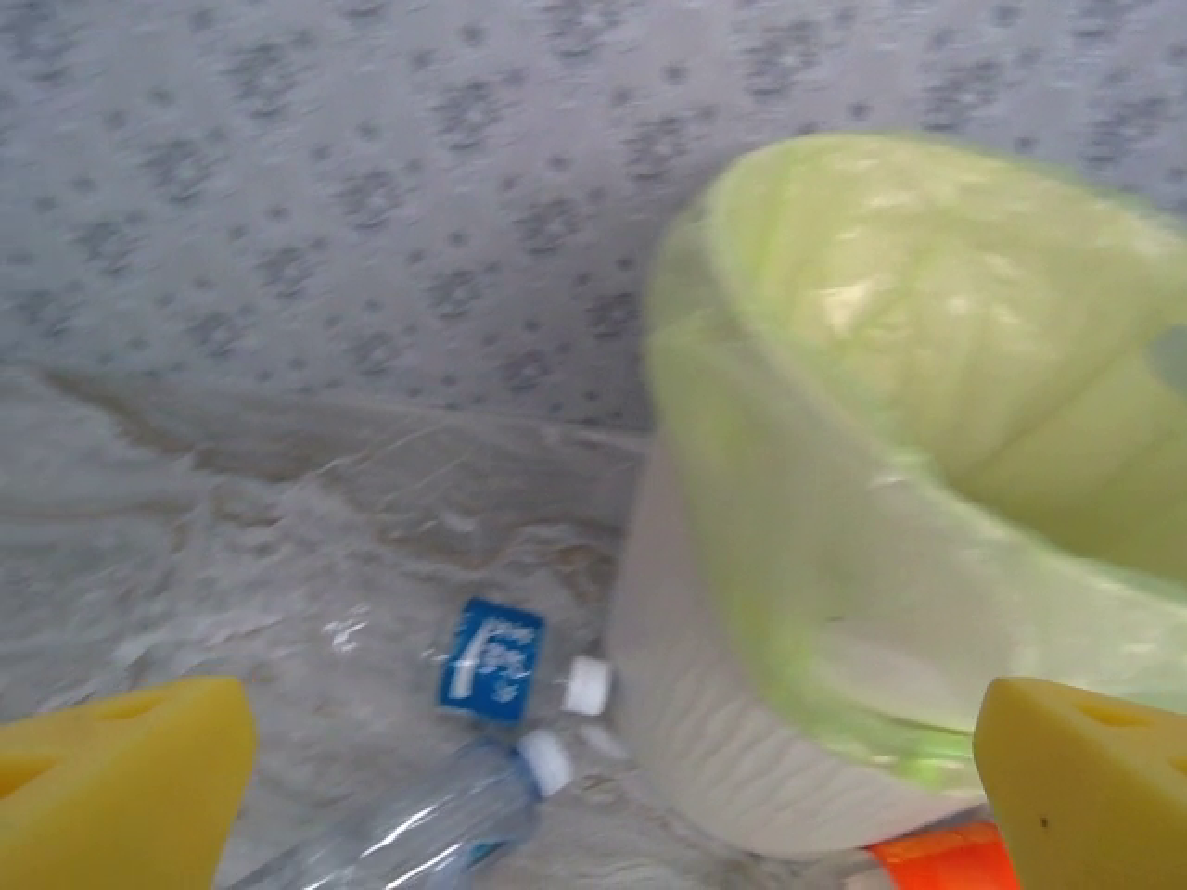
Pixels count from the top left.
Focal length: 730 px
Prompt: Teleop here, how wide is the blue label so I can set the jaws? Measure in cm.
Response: 4.5 cm

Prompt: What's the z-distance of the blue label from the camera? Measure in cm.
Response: 38.2 cm

